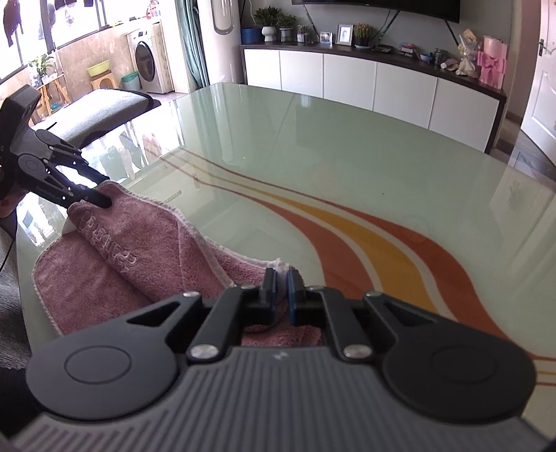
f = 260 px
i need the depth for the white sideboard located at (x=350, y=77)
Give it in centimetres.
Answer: 139.9 centimetres
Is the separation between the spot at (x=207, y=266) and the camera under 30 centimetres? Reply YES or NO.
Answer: YES
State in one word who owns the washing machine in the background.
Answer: Unknown
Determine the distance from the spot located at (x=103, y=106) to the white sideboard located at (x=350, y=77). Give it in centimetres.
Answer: 138.9 centimetres
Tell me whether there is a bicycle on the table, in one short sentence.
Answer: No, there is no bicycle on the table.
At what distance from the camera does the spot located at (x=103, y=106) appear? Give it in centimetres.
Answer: 86.3 centimetres
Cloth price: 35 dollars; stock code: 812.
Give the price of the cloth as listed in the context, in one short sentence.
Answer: The cloth is listed at 35 dollars.
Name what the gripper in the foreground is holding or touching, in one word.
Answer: Cloth
